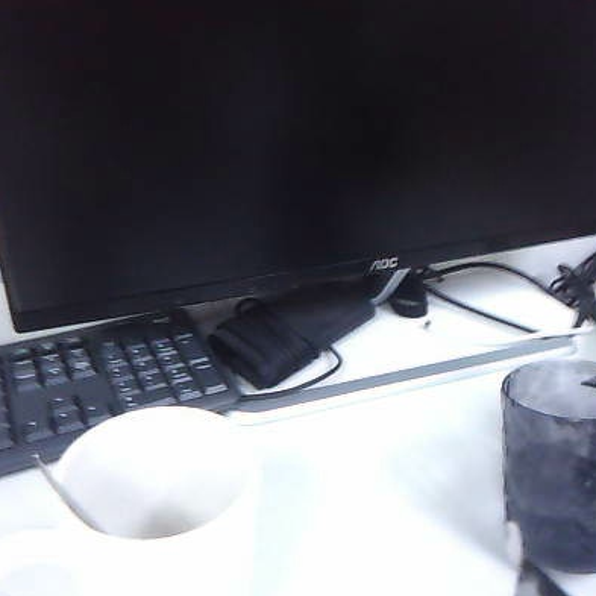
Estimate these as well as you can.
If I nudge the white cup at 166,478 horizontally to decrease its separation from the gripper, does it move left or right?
Right.

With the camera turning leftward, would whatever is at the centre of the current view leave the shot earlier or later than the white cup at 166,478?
Earlier.

